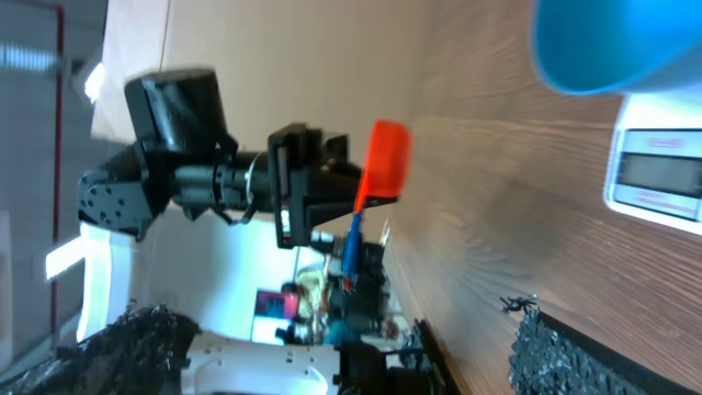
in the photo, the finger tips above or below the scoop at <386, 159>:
Below
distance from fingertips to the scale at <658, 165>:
26 cm
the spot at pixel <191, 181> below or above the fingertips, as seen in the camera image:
Above
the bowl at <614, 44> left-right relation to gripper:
Right
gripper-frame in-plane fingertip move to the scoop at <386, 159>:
Right by 3 cm, down by 2 cm
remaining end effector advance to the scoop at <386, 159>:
20 cm
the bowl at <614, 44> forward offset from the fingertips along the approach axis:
20 cm
